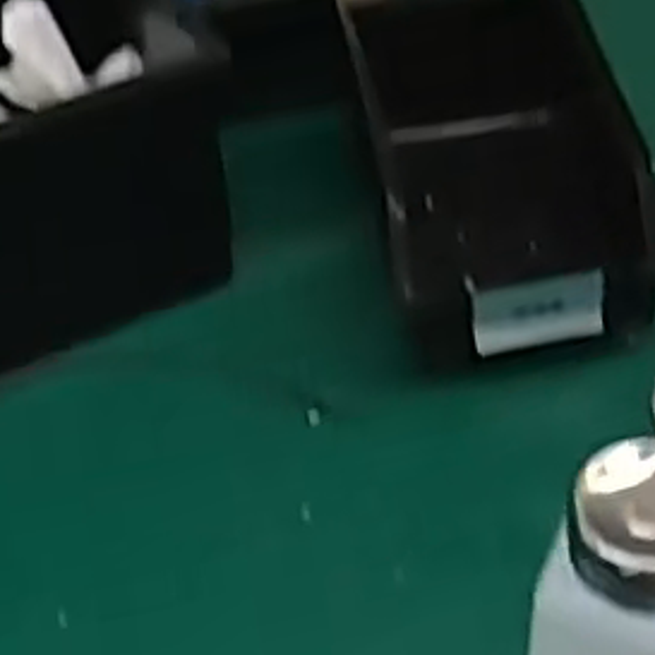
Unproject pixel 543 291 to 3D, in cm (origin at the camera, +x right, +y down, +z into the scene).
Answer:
(8.0, -1.3, 50.9)

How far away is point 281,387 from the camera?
537mm

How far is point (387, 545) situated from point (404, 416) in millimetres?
58

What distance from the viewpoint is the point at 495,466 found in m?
0.49

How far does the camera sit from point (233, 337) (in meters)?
0.56

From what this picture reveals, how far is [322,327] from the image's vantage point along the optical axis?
0.56m

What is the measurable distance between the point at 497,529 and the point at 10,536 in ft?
0.57

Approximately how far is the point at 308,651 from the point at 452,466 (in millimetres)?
84

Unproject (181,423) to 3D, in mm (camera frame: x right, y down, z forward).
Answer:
(-55, 36, 528)

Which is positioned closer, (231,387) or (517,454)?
(517,454)

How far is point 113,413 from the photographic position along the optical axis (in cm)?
53.2

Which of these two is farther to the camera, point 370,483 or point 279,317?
point 279,317

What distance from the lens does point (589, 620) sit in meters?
0.35

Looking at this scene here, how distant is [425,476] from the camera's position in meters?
0.49

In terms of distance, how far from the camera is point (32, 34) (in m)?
0.56

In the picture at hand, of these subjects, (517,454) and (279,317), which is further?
(279,317)

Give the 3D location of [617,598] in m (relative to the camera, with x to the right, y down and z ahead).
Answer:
(0.073, 0.068, 0.346)

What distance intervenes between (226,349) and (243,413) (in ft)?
0.11

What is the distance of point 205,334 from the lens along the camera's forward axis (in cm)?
55.8

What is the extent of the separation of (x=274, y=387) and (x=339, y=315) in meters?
0.05

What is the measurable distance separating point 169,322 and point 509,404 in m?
0.14
